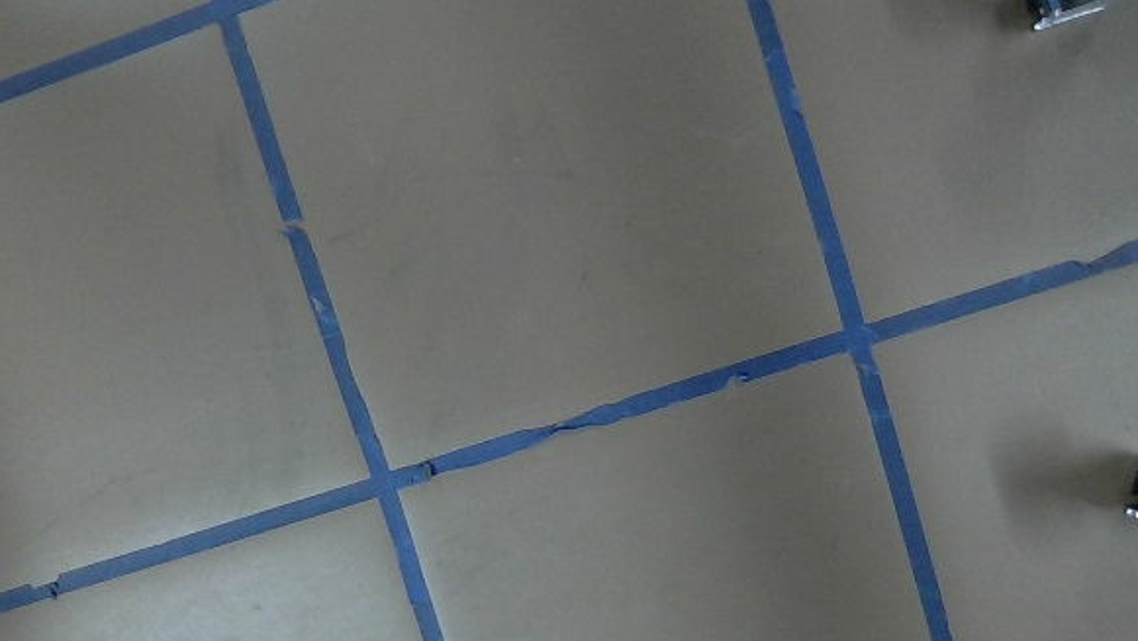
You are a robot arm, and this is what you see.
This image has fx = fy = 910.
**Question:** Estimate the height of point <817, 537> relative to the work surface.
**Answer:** 0.0 centimetres.

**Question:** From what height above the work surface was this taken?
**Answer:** 44.2 centimetres.

